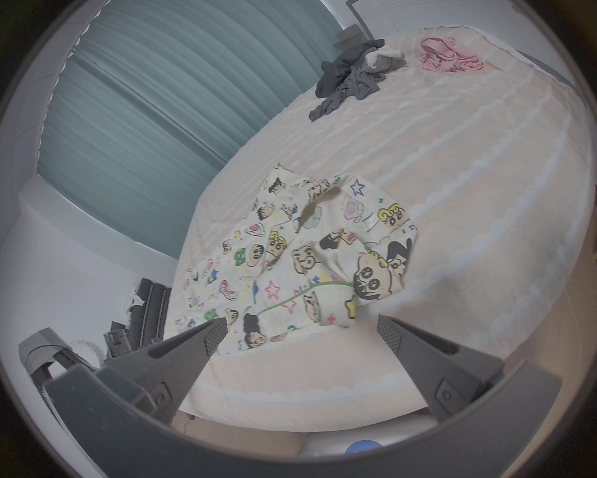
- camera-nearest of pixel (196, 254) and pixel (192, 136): Pixel (196, 254)
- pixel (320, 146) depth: 37.5 cm
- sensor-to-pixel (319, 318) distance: 15.4 cm
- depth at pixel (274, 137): 70.2 cm
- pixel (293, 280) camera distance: 19.6 cm
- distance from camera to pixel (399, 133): 23.4 cm
